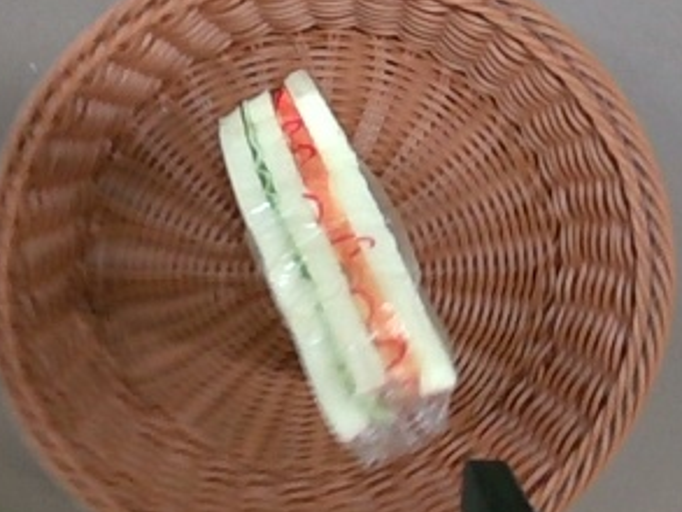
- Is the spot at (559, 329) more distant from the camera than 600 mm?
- no
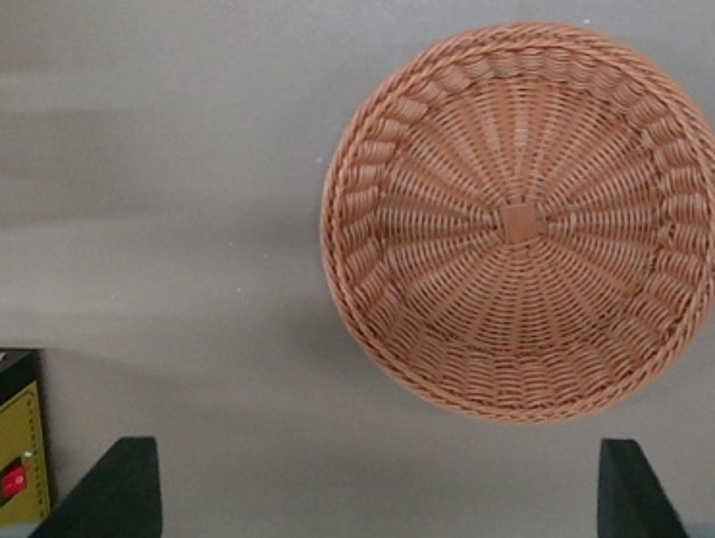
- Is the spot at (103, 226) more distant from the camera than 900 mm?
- no
